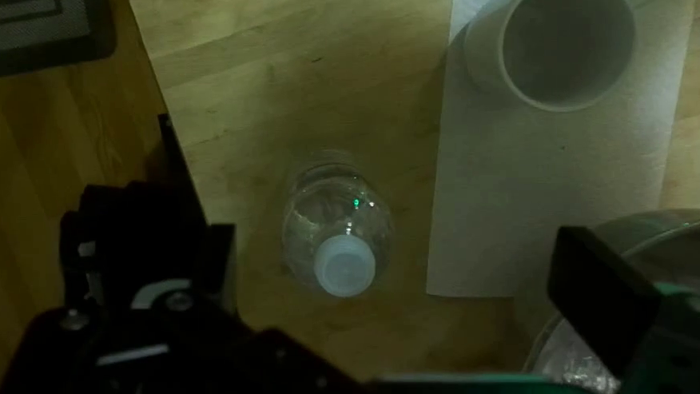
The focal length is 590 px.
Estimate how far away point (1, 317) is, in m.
1.476
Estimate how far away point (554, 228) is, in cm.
46.2
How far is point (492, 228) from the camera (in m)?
0.463
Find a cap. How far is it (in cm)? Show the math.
Pixel: (344, 258)
Endpoints: (344, 234), (344, 296)
Size in the image = 296 - 234 = 62 px
Physical size ~ 2.9 cm
Depth = focal length * physical size / size in the image = 590 * 2.9 / 62 = 27.6 cm
